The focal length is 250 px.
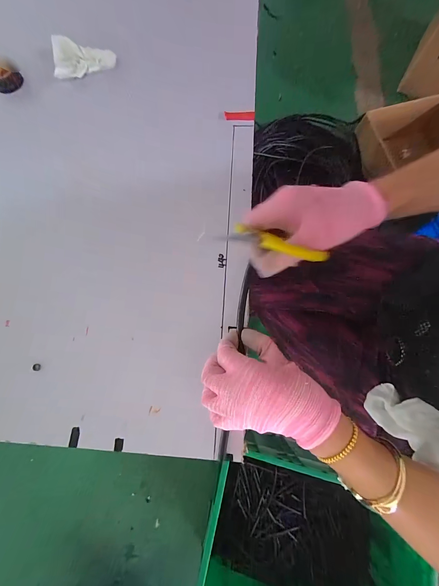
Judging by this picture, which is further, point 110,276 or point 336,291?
point 110,276

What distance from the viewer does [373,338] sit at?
0.384 m

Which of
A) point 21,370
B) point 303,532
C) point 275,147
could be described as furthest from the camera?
point 275,147

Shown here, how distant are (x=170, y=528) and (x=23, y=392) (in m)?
0.789

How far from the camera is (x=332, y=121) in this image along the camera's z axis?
1.168m

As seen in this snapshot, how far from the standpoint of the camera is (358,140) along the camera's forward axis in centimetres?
107.7

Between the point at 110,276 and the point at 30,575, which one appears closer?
the point at 110,276

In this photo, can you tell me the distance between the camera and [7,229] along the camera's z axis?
19.30 inches

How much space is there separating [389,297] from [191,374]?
1.339 ft

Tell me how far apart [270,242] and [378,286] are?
26.7 centimetres

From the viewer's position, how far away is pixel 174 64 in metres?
0.826

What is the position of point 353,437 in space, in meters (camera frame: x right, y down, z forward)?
(0.127, 0.136, 0.236)

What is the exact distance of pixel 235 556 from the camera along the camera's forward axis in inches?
29.98

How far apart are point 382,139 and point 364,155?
0.083 metres

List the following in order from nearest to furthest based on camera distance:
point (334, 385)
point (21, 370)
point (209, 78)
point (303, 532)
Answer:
point (334, 385), point (21, 370), point (303, 532), point (209, 78)

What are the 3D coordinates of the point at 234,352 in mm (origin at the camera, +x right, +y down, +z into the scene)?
(16, 61, 253)

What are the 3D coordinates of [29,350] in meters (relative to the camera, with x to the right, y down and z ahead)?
(-0.378, 0.114, 0.495)

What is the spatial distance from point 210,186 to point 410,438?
49.9 centimetres

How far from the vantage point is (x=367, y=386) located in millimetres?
368

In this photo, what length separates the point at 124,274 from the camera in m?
0.568

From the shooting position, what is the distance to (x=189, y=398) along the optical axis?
0.534 metres

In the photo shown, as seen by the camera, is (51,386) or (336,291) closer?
(336,291)

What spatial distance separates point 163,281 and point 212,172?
259 mm
